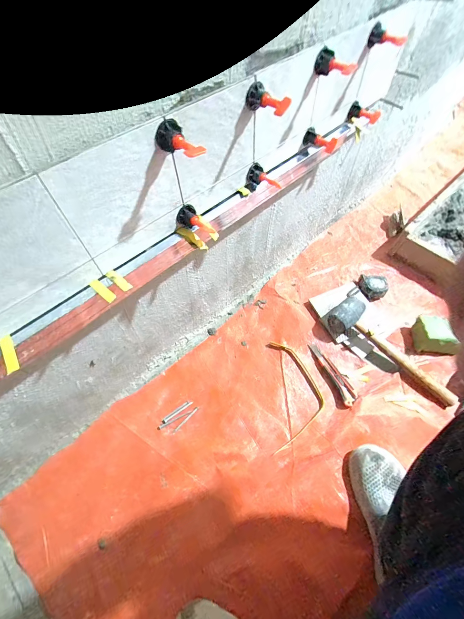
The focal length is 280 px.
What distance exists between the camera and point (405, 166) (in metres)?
1.065

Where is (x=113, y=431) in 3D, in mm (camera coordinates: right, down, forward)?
(-265, 273, 625)

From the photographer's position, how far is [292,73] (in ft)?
1.340

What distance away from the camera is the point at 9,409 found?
1.487ft

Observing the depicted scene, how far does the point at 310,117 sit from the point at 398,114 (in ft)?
1.644

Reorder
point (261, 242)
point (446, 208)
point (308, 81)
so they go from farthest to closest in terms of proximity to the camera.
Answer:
1. point (446, 208)
2. point (261, 242)
3. point (308, 81)

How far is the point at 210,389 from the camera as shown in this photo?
26.50 inches

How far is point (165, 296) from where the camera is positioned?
1.854 ft

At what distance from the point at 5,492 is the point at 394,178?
1471 millimetres

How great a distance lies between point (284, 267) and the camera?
0.868m

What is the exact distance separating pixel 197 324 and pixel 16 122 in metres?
0.534

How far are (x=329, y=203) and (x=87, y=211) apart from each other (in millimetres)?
736

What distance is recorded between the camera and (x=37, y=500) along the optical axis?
569mm

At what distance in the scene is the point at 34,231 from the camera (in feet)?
0.956

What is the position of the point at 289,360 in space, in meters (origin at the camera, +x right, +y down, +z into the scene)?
(0.146, 0.128, 0.705)

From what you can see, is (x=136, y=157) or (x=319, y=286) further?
(x=319, y=286)

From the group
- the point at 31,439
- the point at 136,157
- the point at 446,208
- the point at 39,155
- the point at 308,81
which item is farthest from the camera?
the point at 446,208

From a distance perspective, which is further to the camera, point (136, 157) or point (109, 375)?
point (109, 375)

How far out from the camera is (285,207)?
2.209 feet

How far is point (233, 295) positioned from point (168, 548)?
0.564 metres

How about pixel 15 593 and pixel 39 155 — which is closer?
pixel 39 155

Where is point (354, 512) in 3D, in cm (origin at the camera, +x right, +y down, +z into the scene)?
(23.5, 38.9, 53.6)

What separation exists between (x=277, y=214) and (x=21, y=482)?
0.810 metres
